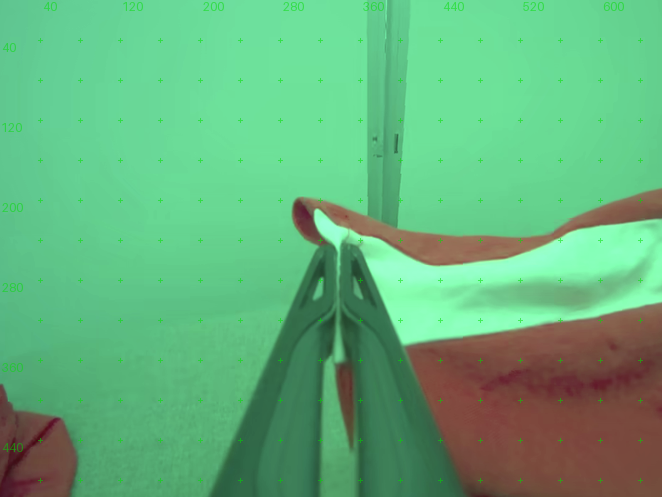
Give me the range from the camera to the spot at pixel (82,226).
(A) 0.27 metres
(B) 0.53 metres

(B)

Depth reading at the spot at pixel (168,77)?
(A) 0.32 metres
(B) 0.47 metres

(B)

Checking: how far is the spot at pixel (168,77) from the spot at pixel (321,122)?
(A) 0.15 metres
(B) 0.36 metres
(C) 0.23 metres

(C)

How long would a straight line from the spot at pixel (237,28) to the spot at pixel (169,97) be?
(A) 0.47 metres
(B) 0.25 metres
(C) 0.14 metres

(C)

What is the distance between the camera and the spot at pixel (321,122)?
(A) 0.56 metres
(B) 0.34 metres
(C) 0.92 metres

(A)

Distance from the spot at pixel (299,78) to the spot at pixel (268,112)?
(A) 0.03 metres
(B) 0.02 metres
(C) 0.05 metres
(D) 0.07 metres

(D)

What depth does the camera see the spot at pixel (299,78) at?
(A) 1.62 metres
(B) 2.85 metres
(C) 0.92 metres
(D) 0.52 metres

(D)

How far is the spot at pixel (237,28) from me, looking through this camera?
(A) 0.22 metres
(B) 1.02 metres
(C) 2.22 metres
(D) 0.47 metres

(D)

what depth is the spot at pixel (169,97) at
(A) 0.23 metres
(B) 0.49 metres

(B)

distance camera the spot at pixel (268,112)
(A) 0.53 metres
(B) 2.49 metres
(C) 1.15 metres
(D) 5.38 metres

(A)

